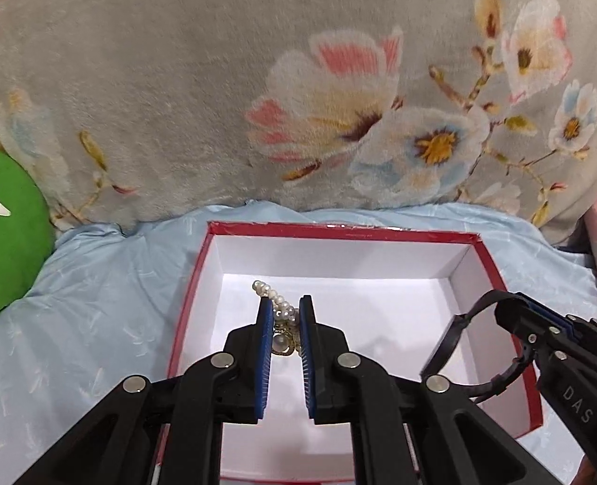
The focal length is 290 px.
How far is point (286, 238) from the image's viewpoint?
31.7cm

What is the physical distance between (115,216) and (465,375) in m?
0.56

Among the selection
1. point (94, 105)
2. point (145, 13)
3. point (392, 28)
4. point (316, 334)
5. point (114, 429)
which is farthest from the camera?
point (94, 105)

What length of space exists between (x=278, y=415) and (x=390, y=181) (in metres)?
0.35

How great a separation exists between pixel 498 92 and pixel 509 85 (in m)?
0.02

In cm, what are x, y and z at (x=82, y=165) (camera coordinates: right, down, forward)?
(-31.0, -10.7, 32.0)

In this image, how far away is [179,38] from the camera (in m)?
0.22

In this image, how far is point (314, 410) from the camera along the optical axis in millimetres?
67

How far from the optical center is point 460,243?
1.069ft

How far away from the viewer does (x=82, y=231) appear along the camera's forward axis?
40.0 centimetres

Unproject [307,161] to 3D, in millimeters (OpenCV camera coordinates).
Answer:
(13, -107, 371)

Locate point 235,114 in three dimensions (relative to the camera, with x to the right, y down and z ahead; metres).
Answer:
(-0.071, -0.147, 0.305)

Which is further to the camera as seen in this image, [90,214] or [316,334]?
[90,214]

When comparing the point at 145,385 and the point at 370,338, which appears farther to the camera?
the point at 370,338

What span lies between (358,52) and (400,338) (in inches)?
12.67

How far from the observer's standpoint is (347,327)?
0.33m

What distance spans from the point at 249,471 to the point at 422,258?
31.1 centimetres

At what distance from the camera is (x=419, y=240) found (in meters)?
0.32

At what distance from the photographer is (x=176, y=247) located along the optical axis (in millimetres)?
375

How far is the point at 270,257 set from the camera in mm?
339

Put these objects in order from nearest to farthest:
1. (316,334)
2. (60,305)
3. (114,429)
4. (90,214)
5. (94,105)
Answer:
(114,429)
(316,334)
(94,105)
(60,305)
(90,214)

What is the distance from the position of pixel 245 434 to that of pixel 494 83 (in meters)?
0.50
